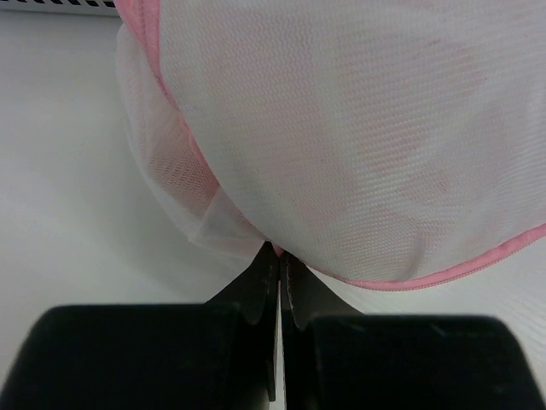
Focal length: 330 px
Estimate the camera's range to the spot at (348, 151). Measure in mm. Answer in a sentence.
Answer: It's 85 millimetres away.
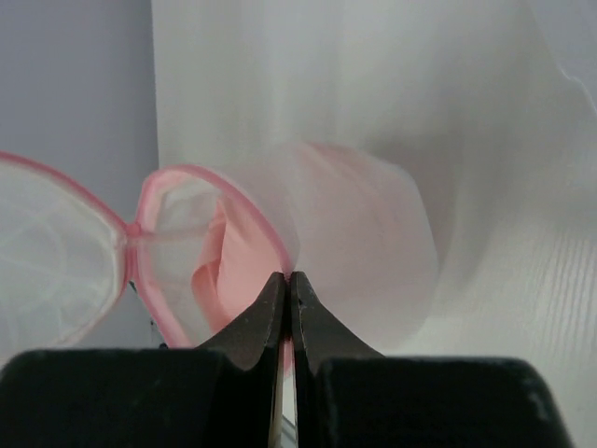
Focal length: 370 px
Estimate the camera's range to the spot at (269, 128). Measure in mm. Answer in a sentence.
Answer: It's 401 millimetres away.
